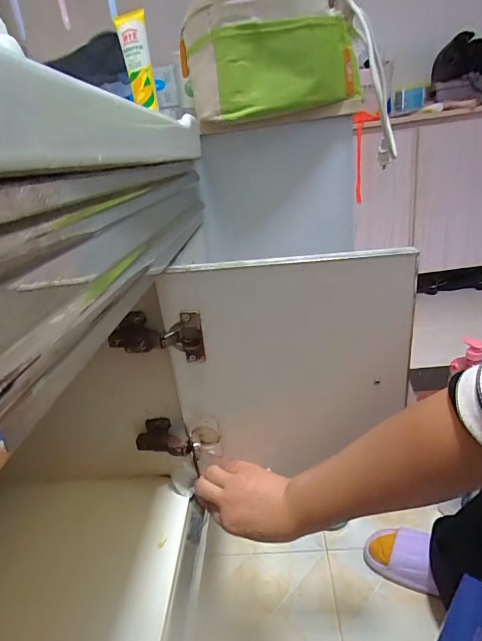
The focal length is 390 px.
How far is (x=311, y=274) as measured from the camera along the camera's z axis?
0.376 metres

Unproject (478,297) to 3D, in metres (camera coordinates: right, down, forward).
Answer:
(1.077, -0.103, 1.764)

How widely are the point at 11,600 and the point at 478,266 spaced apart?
1.980m

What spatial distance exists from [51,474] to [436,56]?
2.010 metres

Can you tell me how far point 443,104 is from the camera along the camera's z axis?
1.607 meters

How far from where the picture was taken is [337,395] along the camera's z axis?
0.467 m

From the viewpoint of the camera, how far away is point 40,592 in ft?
1.421

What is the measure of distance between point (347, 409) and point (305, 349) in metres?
0.096

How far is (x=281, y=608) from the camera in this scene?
68.6cm

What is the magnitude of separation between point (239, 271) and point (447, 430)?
0.218m

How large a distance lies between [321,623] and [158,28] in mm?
1209

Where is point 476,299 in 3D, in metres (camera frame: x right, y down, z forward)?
(1.057, -0.093, 1.747)

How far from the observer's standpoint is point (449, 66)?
1.660 metres

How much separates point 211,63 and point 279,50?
0.311 ft

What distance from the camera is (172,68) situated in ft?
2.333

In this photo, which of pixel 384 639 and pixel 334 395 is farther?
pixel 384 639

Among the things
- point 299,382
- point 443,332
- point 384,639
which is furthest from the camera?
point 443,332

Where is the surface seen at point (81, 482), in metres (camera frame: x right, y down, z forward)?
(-0.208, 0.211, 0.511)

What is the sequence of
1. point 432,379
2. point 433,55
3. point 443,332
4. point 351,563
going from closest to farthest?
point 351,563 → point 432,379 → point 443,332 → point 433,55

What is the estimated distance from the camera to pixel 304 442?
483 millimetres

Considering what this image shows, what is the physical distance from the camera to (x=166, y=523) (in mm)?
478

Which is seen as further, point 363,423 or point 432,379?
point 432,379

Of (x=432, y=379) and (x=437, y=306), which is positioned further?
(x=437, y=306)
